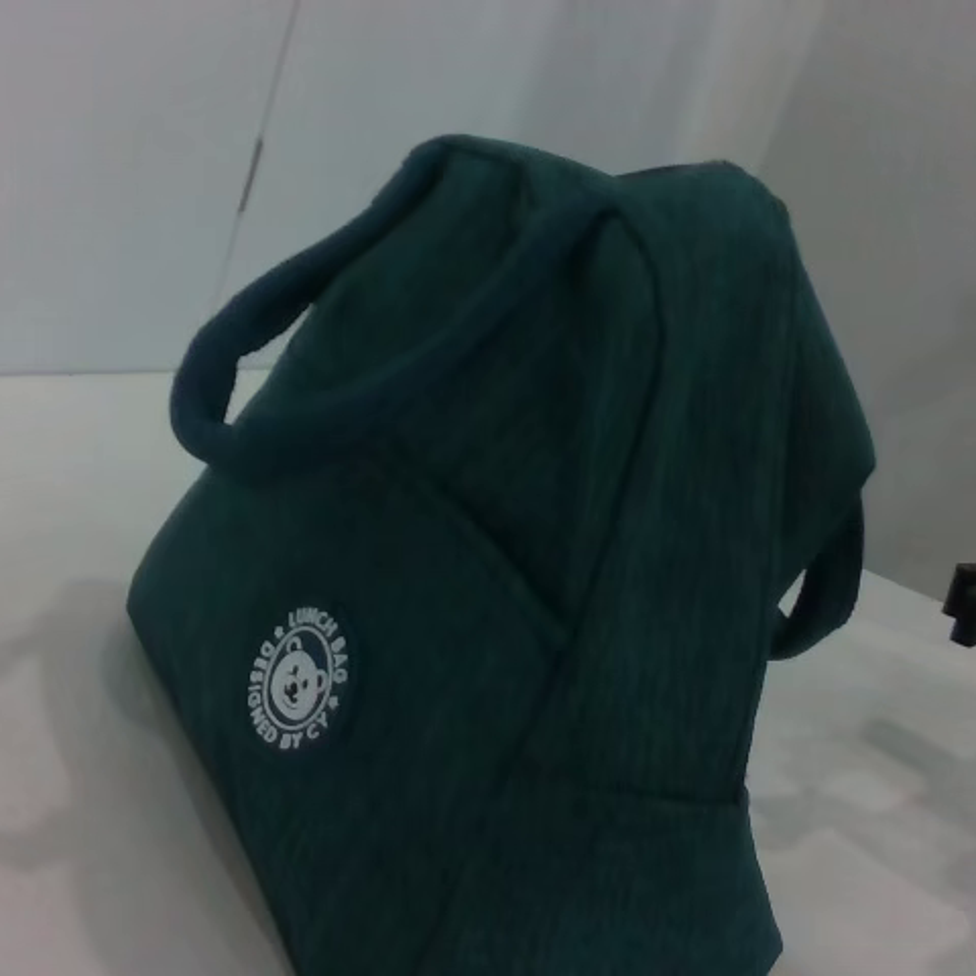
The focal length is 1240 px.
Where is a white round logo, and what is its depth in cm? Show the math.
Location: (301, 665)
Edge pixels: (282, 748), (314, 609)
Apparent span = sqrt((314 - 282)^2 + (748 - 609)^2) = 143 px
Actual span: about 3.7 cm
Depth = focal length * actual span / apparent span = 1240 * 3.7 / 143 = 32.1 cm
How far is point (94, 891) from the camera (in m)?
0.303
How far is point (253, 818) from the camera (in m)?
0.327
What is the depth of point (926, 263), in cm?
142.8
